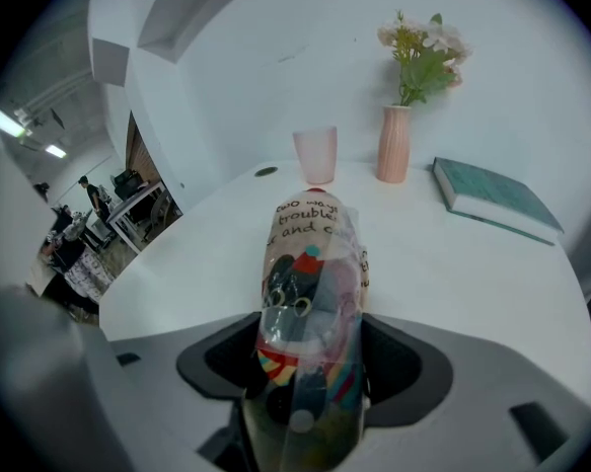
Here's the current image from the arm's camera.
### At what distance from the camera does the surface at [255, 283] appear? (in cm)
15.3 centimeters

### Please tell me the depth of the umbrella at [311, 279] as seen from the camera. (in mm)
76 millimeters

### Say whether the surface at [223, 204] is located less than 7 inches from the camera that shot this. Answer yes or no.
no

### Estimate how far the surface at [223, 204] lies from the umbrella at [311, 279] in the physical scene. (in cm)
30.7 centimeters

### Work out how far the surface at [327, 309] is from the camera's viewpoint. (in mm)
71 millimeters

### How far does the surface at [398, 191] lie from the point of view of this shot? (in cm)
21.8 centimeters

